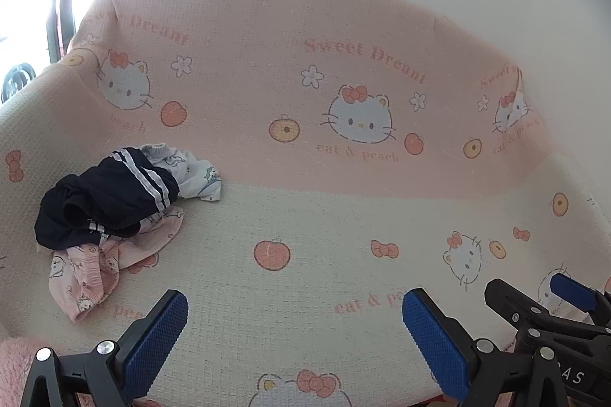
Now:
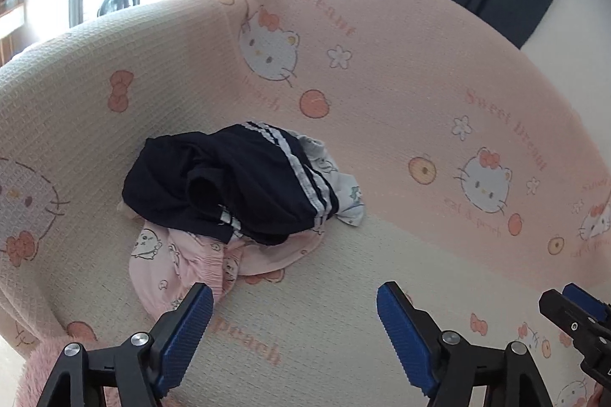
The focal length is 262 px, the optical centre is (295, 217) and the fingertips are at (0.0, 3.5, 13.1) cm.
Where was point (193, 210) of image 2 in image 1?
[75, 229]
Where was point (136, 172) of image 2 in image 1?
[40, 219]
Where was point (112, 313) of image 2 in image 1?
[50, 326]
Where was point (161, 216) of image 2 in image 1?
[61, 242]
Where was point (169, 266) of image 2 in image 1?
[71, 275]
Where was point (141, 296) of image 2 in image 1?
[59, 304]
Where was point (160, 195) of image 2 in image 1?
[56, 228]
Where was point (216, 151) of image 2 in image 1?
[78, 182]
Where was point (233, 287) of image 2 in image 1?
[120, 279]
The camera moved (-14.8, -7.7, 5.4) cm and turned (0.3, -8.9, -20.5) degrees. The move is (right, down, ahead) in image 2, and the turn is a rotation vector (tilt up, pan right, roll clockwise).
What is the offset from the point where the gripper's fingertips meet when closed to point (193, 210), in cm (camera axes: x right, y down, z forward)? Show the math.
Match in image 1: (75, 229)
Lens distortion: too large to triangulate
Estimated depth ≈ 26.2 cm
Right of the camera ≈ -10.8 cm
Down from the camera ≈ -0.8 cm
Offset = (right, down, depth) - fingertips = (-10.8, -0.8, 26.2) - (0.0, 3.5, 13.1) = (-10.8, -4.3, 13.1) cm
Between the fingers? no
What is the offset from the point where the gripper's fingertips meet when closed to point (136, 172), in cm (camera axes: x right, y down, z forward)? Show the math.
Match in image 1: (40, 219)
Lens distortion: too large to triangulate
Estimated depth ≈ 27.1 cm
Right of the camera ≈ -19.3 cm
Down from the camera ≈ -5.4 cm
Offset = (right, down, depth) - fingertips = (-19.3, -5.4, 27.1) - (0.0, 3.5, 13.1) = (-19.3, -8.9, 14.0) cm
Between the fingers? no
